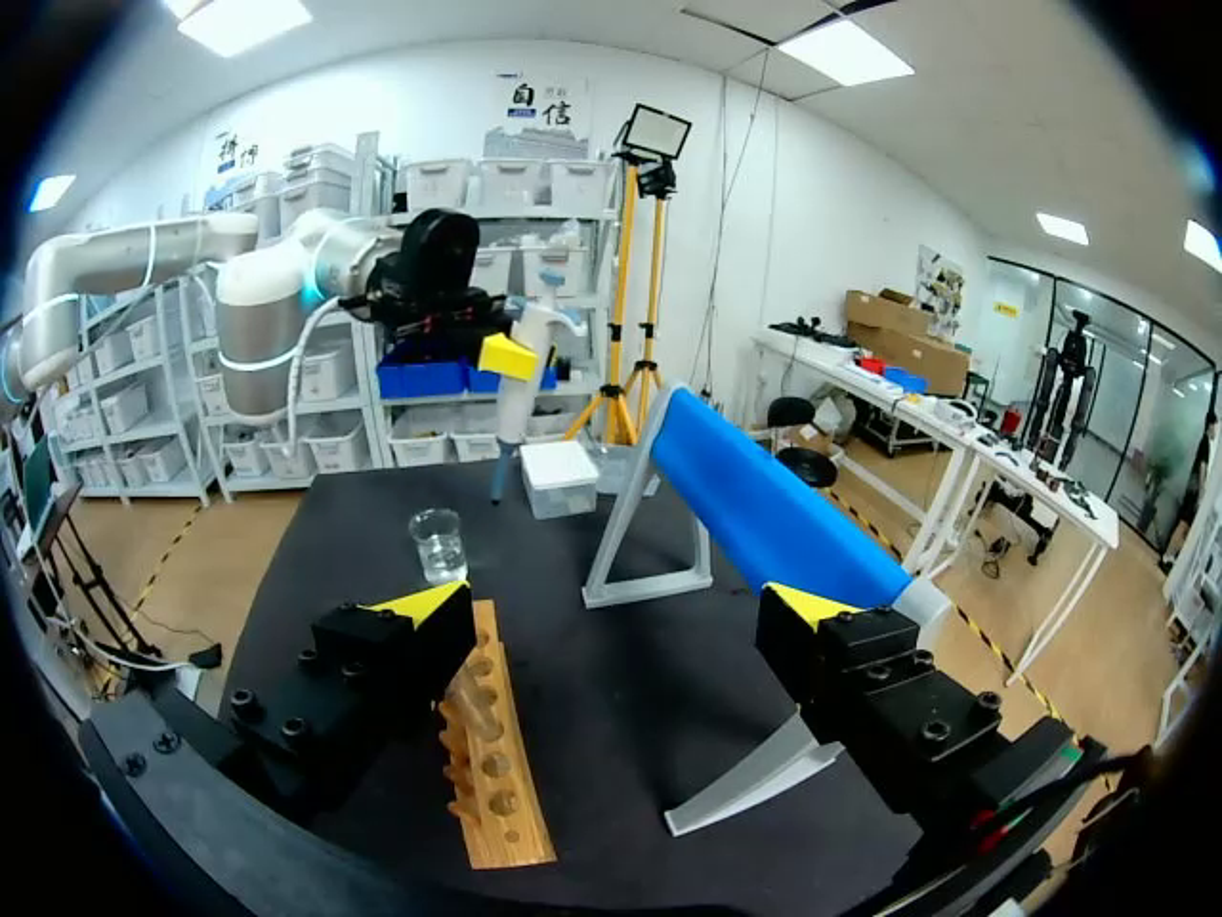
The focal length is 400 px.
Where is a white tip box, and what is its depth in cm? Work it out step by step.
Pixel: (564, 480)
Opposite edges: (525, 484), (599, 471)
Span in pixels = √((599 - 525)² + (484 - 471)²) = 75 px
Physical span ≈ 11.4 cm
Distance = focal length · physical span / span in pixels = 400 · 11.4 / 75 = 60.8 cm
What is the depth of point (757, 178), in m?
2.199
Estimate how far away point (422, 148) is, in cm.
157.4
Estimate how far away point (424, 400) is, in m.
1.683
